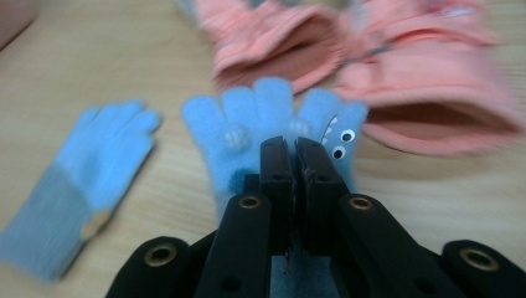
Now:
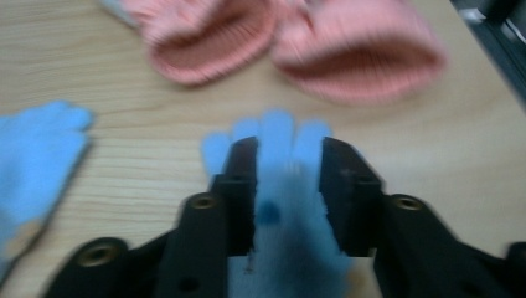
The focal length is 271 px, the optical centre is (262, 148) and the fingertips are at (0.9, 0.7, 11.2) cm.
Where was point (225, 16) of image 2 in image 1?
[291, 46]
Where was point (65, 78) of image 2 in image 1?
[141, 78]
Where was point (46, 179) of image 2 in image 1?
[117, 173]
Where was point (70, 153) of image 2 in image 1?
[137, 153]
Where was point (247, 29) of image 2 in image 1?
[312, 56]
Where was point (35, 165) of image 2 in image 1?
[109, 160]
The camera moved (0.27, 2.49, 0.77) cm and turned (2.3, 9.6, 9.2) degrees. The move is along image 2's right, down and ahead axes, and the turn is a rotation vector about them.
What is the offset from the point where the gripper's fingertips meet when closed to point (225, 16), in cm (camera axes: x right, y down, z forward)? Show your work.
In image 1: (291, 46)
Lens distortion: small
Corrected for the turn = (291, 46) rotated by (-2.3, -9.6, -9.2) degrees = (230, 58)
Parallax in y = 58 - 16 = 42 px
Pixels from centre = 58 - 148 = -90 px
Depth = (focal length * move down - pixels from centre * move ahead) / parallax = (271 * 2.49 - (-90) * 0.77) / 42 = (674.79 - (-69.3)) / 42 = 744.09 / 42 = 17.7 cm
Right of the camera = (x - centre x) * depth / focal length = (225 - 262) * 17.7 / 271 = -2.4 cm
Down from the camera = (y - centre y) * depth / focal length = (16 - 148) * 17.7 / 271 = -8.6 cm
Offset = (right, down, depth) - fingertips = (-2.4, -8.6, 17.7) - (0.9, 0.7, 11.2) = (-3.3, -9.3, 6.5) cm
If I closed now, would that point be between the fingertips? no
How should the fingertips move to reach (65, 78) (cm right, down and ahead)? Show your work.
In image 1: (141, 78)
Lens distortion: small
Corrected for the turn = (141, 78) rotated by (-2.3, -9.6, -9.2) degrees = (73, 109)
Parallax in y = 109 - 78 = 31 px
Pixels from centre = 109 - 148 = -39 px
Depth = (focal length * move down - pixels from centre * move ahead) / parallax = (271 * 2.49 - (-39) * 0.77) / 31 = (674.79 - (-30.03)) / 31 = 704.82 / 31 = 22.7 cm
Right of the camera: about -16.8 cm
Down from the camera: about -5.9 cm
Offset = (right, down, depth) - fingertips = (-16.8, -5.9, 22.7) - (0.9, 0.7, 11.2) = (-17.7, -6.6, 11.5) cm
If I closed now, would that point be between the fingertips? no
